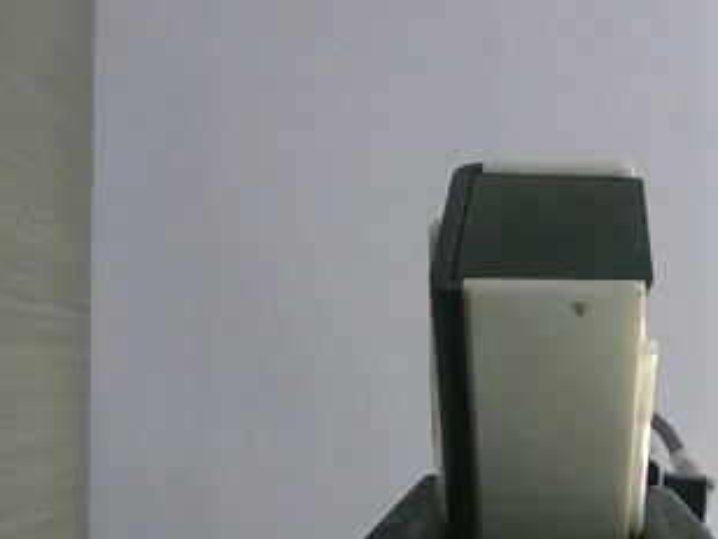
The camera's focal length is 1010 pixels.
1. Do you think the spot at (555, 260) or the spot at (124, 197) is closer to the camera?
the spot at (555, 260)
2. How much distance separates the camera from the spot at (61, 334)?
76.0cm
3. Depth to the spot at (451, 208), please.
11.3cm
